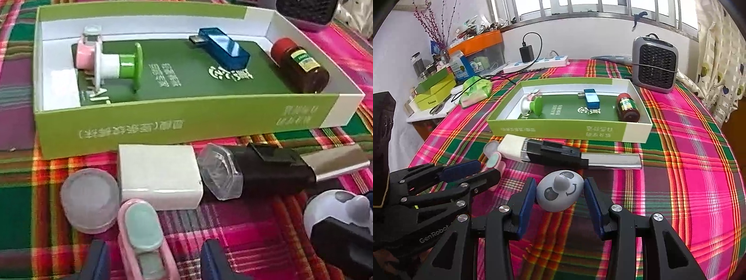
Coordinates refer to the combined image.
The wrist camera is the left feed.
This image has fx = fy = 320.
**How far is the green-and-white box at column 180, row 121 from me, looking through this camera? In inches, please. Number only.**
6.9

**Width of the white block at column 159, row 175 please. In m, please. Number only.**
0.039

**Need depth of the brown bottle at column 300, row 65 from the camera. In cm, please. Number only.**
23.2

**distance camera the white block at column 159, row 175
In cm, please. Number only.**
15.0

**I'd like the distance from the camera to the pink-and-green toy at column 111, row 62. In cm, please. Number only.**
19.7

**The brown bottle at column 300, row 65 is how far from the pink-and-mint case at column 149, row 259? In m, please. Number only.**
0.206

